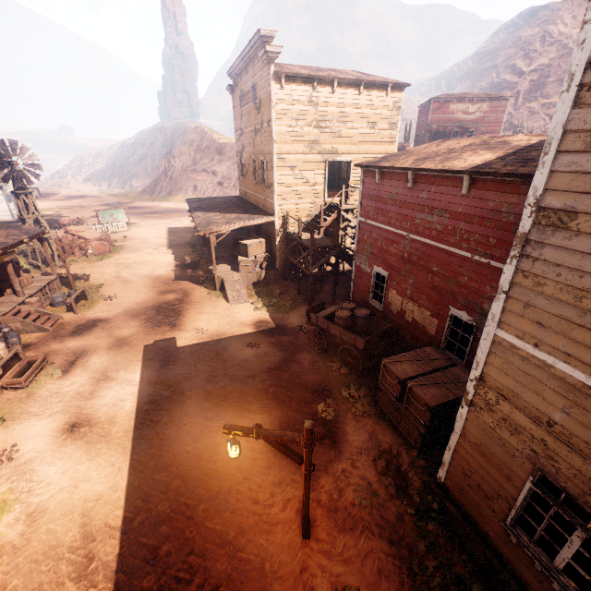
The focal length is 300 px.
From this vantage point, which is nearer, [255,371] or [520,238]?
[520,238]

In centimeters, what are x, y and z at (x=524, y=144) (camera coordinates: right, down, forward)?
(590, -388, 760)

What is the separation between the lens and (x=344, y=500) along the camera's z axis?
23.4 feet

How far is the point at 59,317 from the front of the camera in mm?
14836

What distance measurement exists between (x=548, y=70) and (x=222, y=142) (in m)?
64.8

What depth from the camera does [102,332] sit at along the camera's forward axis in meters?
13.8

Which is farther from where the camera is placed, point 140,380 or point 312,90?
point 312,90

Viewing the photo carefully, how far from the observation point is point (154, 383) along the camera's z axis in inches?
425

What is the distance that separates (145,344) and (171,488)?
279 inches

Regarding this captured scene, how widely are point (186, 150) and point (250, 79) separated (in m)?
49.1

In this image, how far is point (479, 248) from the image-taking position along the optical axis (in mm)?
7820

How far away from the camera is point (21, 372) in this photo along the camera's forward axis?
11.0 meters

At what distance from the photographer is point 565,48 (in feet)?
186

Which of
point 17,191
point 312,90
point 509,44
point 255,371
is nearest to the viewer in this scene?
point 255,371

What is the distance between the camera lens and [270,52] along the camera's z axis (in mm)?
13859

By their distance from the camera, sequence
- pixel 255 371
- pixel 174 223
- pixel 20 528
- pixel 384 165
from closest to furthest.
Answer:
pixel 20 528
pixel 384 165
pixel 255 371
pixel 174 223

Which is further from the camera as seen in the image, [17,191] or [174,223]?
[174,223]

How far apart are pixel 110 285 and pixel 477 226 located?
19.9m

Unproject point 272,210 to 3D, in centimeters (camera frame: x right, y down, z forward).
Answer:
(-135, -509, 1761)

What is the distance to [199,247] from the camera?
26047mm

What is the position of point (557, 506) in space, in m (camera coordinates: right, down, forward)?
(3.72, 3.00, 4.20)

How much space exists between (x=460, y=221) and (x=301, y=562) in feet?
29.6

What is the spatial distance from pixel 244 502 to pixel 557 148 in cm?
879
